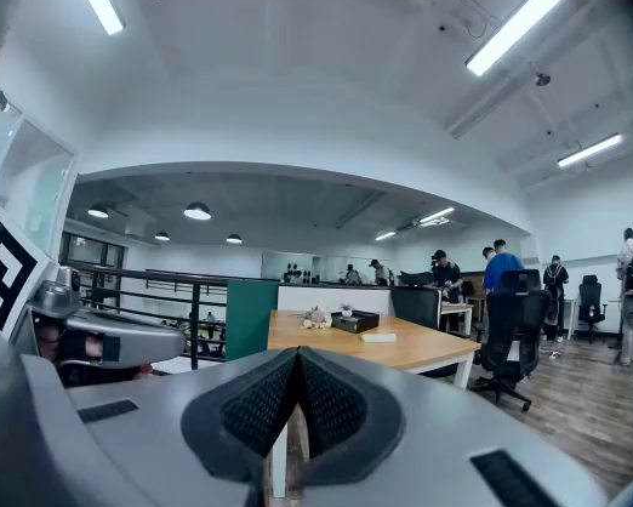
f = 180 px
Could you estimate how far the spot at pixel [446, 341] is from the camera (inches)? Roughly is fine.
Around 32 inches.
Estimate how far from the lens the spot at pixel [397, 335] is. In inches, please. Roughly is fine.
Around 37 inches.
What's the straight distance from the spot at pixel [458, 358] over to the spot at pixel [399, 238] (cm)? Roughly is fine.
Around 638 centimetres.
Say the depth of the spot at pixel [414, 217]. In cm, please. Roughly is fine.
Around 539 centimetres.
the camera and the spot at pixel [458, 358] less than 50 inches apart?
Yes.
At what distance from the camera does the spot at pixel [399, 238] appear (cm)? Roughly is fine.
Around 649 centimetres.
